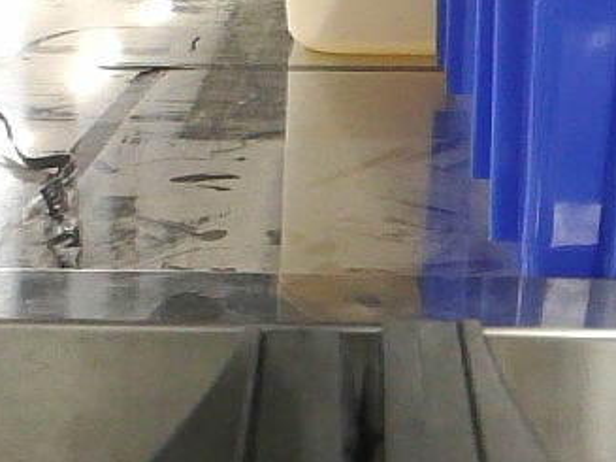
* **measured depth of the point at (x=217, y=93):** 22.8 inches.
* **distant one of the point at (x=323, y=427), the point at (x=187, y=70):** The point at (x=187, y=70).
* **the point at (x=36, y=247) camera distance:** 14.9 inches.
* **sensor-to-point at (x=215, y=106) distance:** 21.8 inches.
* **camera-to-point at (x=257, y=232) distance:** 15.3 inches.
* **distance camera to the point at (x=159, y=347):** 11.4 inches.
